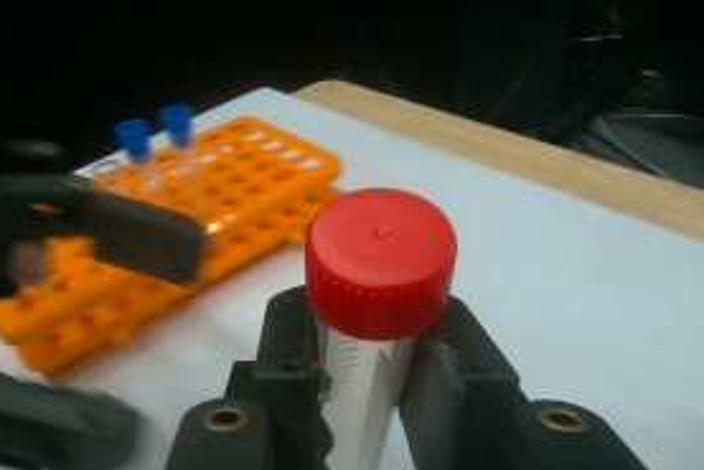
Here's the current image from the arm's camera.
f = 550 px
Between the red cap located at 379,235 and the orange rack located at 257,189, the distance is 30 cm.
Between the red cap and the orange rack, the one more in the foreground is the red cap.
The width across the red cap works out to 2 cm.
